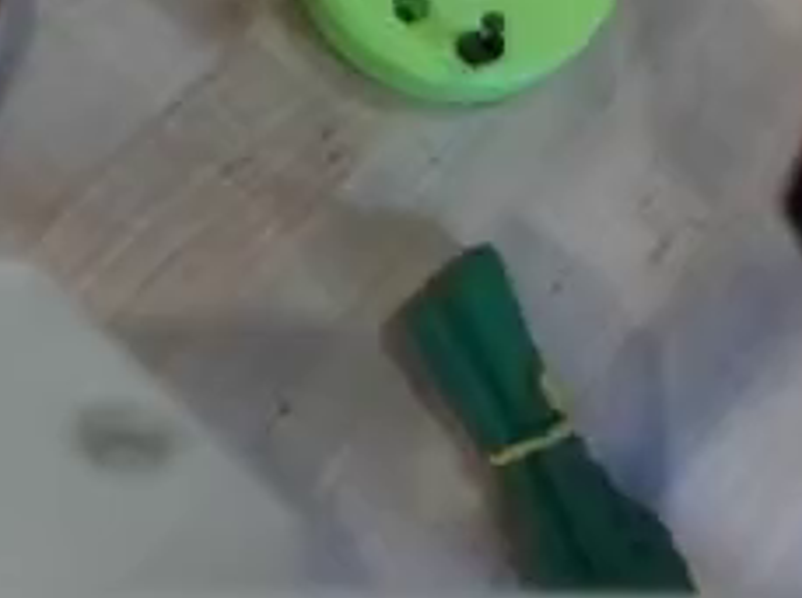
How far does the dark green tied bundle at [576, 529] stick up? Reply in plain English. The dark green tied bundle at [576, 529] rises 2.2 centimeters from the table.
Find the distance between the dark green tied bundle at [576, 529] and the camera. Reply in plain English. The depth of the dark green tied bundle at [576, 529] is 30.4 centimeters.
